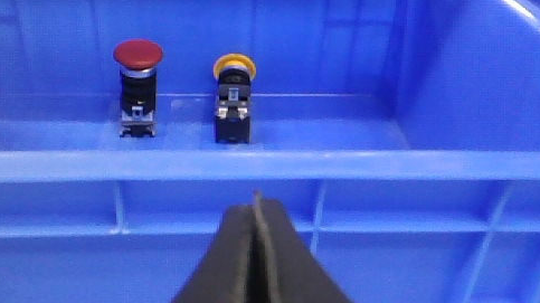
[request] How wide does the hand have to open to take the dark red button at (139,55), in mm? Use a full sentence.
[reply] A gripper closing on the dark red button at (139,55) needs an opening of about 37 mm.
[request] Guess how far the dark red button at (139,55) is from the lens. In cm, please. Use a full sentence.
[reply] The dark red button at (139,55) appears at a camera distance of 41.9 cm.
